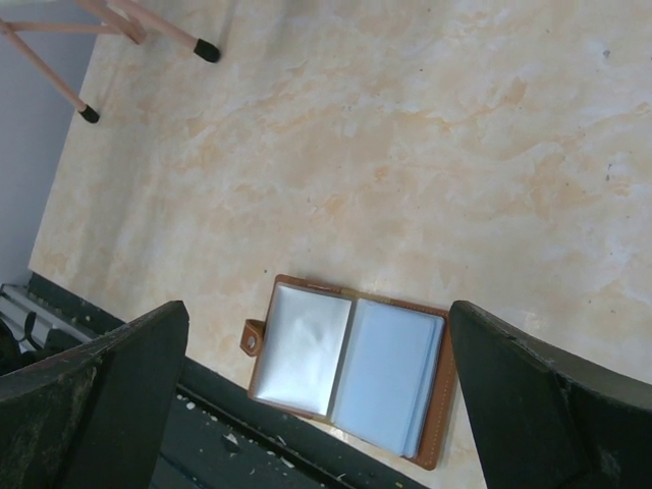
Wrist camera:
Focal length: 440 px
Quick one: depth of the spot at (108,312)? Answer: 53.8 centimetres
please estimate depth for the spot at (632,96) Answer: 26.6 centimetres
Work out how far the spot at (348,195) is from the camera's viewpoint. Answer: 37.0 centimetres
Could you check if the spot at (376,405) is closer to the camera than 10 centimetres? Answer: no
